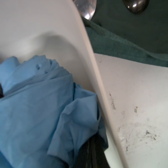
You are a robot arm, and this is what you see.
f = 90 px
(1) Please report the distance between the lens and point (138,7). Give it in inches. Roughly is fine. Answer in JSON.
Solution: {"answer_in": 4}
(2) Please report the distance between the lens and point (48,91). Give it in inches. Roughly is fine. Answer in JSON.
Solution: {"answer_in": 3}
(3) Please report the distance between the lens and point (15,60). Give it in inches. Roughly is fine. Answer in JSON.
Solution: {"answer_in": 3}
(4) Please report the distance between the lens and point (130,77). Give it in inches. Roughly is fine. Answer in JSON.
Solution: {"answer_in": 5}
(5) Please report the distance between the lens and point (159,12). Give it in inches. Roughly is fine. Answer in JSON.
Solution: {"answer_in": 4}
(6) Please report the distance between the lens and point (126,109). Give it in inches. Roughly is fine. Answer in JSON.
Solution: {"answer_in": 5}
